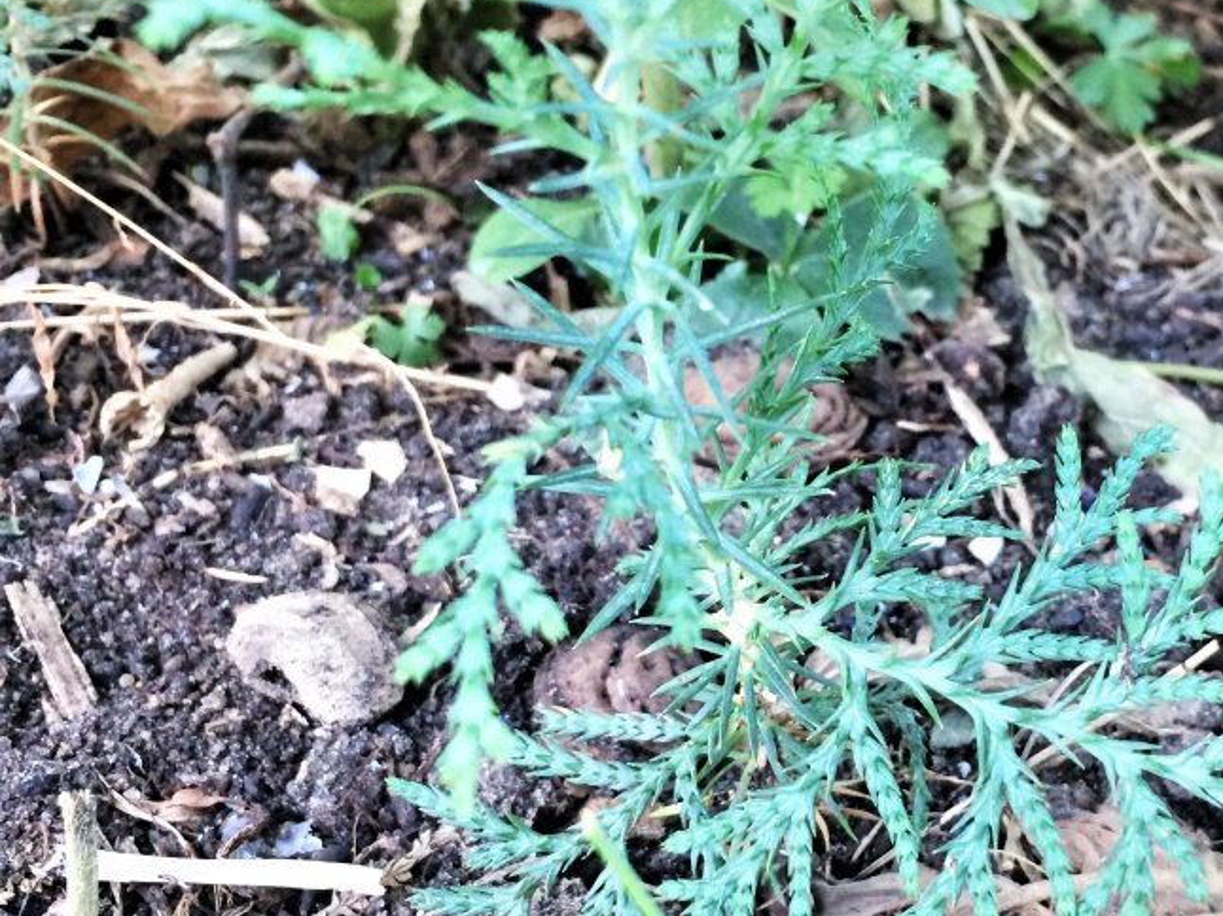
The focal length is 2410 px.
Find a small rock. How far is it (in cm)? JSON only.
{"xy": [317, 655], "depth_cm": 30.3}
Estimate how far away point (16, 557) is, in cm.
30.8
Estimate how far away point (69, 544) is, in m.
0.31
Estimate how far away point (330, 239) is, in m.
0.35
